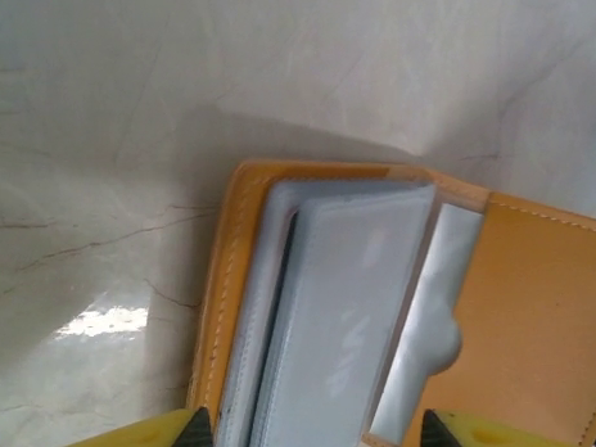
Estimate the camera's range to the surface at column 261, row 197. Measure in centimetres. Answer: 11
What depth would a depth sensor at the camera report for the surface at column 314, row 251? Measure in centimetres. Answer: 11
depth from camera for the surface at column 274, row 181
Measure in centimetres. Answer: 11
